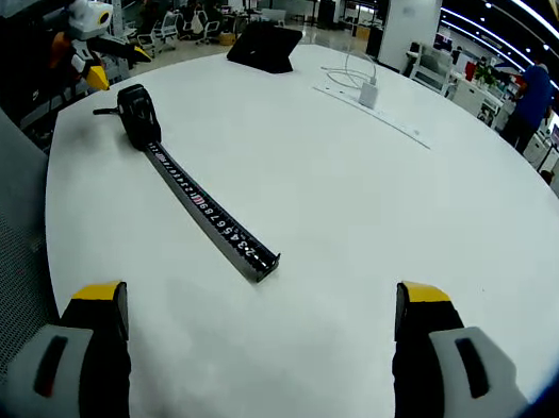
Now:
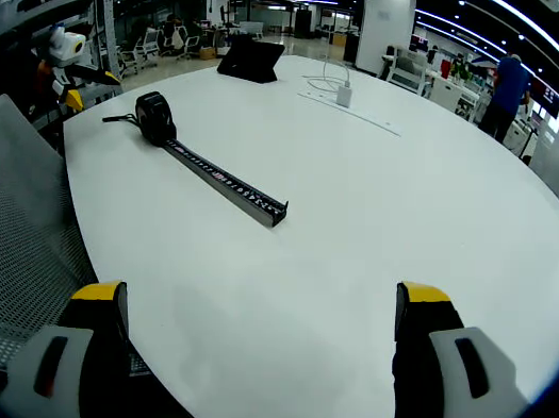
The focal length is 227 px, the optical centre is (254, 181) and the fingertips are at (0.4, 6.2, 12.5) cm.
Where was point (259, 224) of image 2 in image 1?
[241, 275]
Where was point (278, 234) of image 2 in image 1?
[264, 292]
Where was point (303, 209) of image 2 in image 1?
[302, 238]
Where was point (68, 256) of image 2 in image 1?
[31, 270]
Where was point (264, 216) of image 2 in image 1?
[247, 266]
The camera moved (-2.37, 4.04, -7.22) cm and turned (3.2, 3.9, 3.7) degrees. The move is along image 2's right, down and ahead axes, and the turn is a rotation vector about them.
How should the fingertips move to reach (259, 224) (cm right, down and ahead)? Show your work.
Same point in image 1: (241, 275)
Lens distortion: small
Without the rotation = (241, 275) rotated by (-3.2, -3.9, -3.7) degrees = (232, 292)
Parallax in y = 292 - 224 = 68 px
Pixels from centre = 292 - 181 = 111 px
Depth = (focal length × move down - pixels from centre × move ahead) / parallax = (227 × 4.04 - 111 × (-7.22)) / 68 = (917.08 - (-801.42)) / 68 = 1718.5 / 68 = 25.3 cm
Right of the camera = (x - centre x) × depth / focal length = (259 - 254) × 25.3 / 227 = 0.6 cm
Down from the camera = (y - centre y) × depth / focal length = (224 - 181) × 25.3 / 227 = 4.8 cm
From the fingertips = (right, down, depth) - fingertips = (0.6, 4.8, 25.3) - (0.4, 6.2, 12.5) = (0.2, -1.4, 12.8) cm
Between the fingers? no
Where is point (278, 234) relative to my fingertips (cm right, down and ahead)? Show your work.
Same point in image 1: (264, 292)
Lens distortion: small
Without the rotation = (264, 292) rotated by (-3.2, -3.9, -3.7) degrees = (256, 308)
Parallax in y = 308 - 234 = 74 px
Pixels from centre = 308 - 181 = 127 px
Depth = (focal length × move down - pixels from centre × move ahead) / parallax = (227 × 4.04 - 127 × (-7.22)) / 74 = (917.08 - (-916.94)) / 74 = 1834.02 / 74 = 24.8 cm
Right of the camera ≈ 2.7 cm
Down from the camera ≈ 6.0 cm
From the fingertips = (right, down, depth) - fingertips = (2.7, 6.0, 24.8) - (0.4, 6.2, 12.5) = (2.3, -0.2, 12.3) cm
Between the fingers? no
